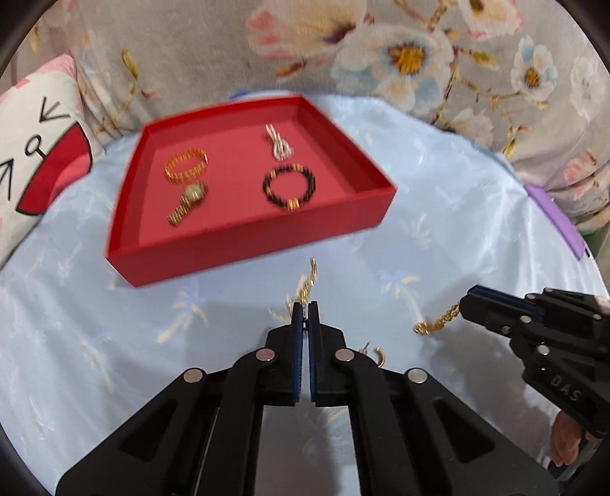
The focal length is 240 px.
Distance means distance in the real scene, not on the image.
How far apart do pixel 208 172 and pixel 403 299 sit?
0.248 meters

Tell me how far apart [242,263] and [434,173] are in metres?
0.290

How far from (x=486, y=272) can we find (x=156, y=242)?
30.6cm

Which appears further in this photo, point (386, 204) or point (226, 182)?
point (226, 182)

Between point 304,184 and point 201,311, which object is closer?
point 201,311

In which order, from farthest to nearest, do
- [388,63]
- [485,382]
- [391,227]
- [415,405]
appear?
[388,63]
[391,227]
[485,382]
[415,405]

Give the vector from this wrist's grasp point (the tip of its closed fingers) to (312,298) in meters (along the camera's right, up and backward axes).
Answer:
(0.006, -0.003, -0.042)

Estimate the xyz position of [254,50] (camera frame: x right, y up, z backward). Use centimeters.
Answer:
(-8.0, 31.2, -26.6)

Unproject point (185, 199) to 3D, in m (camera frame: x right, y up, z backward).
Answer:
(-0.119, 0.048, -0.208)

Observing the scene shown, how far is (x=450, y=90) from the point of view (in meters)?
0.307

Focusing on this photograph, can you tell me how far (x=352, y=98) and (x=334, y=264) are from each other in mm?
313

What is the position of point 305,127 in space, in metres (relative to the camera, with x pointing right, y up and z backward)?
(0.000, 0.185, -0.327)

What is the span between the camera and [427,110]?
35.9 cm

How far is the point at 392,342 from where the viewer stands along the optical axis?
0.497 feet

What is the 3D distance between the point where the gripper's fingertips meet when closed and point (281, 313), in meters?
0.038

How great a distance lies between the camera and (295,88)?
0.336 m

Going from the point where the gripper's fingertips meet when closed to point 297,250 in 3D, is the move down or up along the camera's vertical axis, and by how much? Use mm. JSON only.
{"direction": "up", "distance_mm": 33}

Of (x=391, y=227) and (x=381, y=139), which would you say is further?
(x=381, y=139)

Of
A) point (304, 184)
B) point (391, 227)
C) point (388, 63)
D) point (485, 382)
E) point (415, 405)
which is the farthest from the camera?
point (388, 63)

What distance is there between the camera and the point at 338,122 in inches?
13.25

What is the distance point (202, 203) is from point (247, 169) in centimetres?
7.1

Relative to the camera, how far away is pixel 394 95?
336 mm

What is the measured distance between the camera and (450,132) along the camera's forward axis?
39.0 cm

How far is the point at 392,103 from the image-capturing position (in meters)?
0.350

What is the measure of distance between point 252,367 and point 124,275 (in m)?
0.144

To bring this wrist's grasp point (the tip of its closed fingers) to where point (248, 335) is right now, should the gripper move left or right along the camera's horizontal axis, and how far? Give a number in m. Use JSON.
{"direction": "left", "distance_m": 0.039}

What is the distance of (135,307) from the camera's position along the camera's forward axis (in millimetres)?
149
